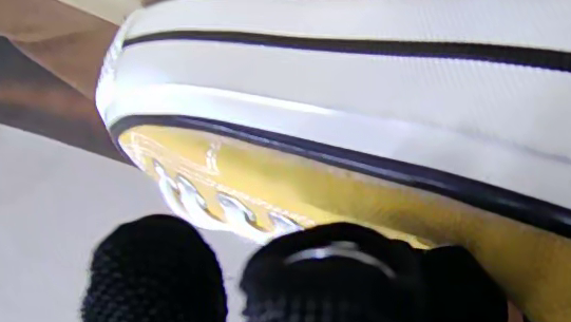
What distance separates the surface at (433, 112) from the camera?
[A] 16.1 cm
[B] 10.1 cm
[B] 10.1 cm
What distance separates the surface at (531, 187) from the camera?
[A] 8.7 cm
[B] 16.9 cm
[A] 8.7 cm
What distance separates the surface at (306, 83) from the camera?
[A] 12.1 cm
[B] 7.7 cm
[A] 12.1 cm
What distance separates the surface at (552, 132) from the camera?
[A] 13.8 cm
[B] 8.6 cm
[B] 8.6 cm
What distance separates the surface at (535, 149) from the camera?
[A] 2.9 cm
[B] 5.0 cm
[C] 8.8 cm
[C] 8.8 cm
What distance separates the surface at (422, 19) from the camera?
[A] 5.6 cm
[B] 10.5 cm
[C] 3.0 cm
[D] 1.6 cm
[B] 10.5 cm
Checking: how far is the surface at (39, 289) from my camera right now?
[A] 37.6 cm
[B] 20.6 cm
[A] 37.6 cm
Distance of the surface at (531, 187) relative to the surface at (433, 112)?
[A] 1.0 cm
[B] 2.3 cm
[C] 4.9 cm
[B] 2.3 cm
